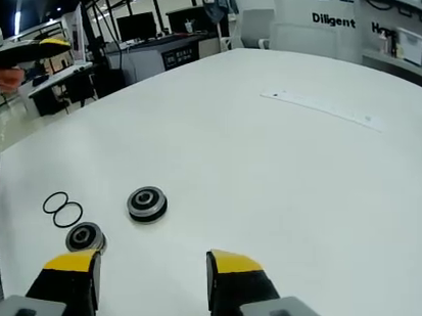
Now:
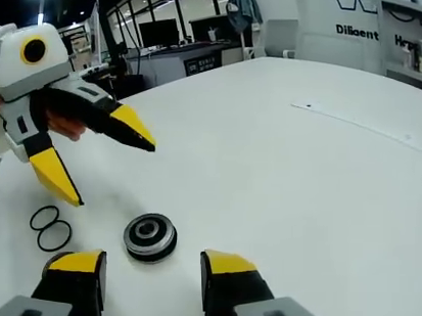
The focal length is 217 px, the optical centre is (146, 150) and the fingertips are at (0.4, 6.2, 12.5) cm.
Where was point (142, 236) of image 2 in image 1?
[141, 203]
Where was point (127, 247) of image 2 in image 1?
[129, 212]
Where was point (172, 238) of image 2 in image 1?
[163, 203]
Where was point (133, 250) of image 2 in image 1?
[134, 213]
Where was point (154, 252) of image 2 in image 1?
[151, 213]
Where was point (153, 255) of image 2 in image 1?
[150, 215]
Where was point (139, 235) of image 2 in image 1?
[138, 202]
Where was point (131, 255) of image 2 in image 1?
[133, 218]
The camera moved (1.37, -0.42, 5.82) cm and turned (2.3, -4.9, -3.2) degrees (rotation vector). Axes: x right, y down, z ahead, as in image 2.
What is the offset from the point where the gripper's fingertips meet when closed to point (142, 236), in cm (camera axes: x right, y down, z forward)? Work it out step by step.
Same point in image 1: (141, 203)
Lens distortion: too large to triangulate
Depth by eye ~ 15.9 cm
Right of the camera ~ -0.3 cm
Down from the camera ~ 6.7 cm
From the fingertips = (right, down, depth) - fingertips = (-0.3, 6.7, 15.9) - (0.4, 6.2, 12.5) = (-0.7, 0.5, 3.4) cm
Would the fingertips close on that exact spot? no
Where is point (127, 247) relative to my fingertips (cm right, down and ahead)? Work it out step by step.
Same point in image 1: (129, 212)
Lens distortion: too large to triangulate
Depth by eye ~ 16.8 cm
Right of the camera ~ -1.6 cm
Down from the camera ~ 8.1 cm
From the fingertips = (right, down, depth) - fingertips = (-1.6, 8.1, 16.8) - (0.4, 6.2, 12.5) = (-2.0, 1.9, 4.3) cm
Would the fingertips close on that exact spot? no
